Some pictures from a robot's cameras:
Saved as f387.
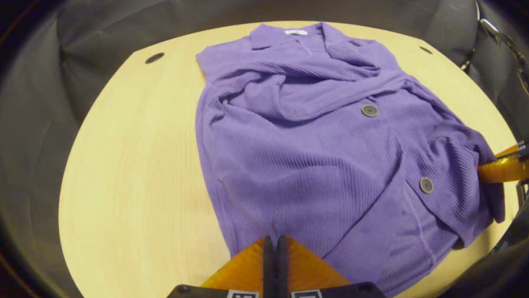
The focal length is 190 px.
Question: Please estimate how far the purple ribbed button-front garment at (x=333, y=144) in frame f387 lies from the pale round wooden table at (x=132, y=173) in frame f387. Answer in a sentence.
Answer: That's roughly 263 millimetres.

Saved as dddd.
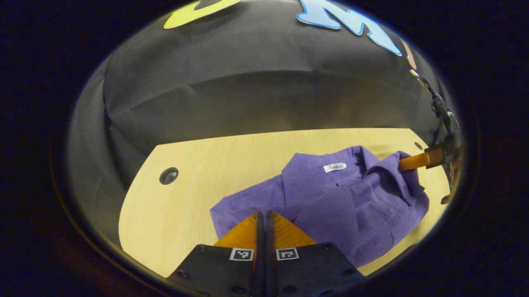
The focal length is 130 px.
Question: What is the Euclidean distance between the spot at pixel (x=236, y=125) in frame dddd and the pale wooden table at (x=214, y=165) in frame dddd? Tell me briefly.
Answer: ~155 millimetres

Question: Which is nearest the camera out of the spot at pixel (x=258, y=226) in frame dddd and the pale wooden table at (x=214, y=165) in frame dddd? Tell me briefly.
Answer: Should be the spot at pixel (x=258, y=226) in frame dddd.

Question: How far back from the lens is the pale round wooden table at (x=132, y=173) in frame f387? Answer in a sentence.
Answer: I'd say 214 millimetres.

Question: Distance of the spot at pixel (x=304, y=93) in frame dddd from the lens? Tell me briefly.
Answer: 315 millimetres from the camera.

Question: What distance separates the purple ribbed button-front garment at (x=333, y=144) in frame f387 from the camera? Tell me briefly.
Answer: Looks like 202 millimetres.

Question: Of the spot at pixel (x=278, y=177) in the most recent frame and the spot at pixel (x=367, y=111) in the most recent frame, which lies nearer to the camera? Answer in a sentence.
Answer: That would be the spot at pixel (x=278, y=177) in the most recent frame.

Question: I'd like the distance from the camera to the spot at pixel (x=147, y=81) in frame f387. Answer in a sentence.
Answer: It's about 354 millimetres away.

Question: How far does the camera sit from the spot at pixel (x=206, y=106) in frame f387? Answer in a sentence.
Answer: That's 237 millimetres.

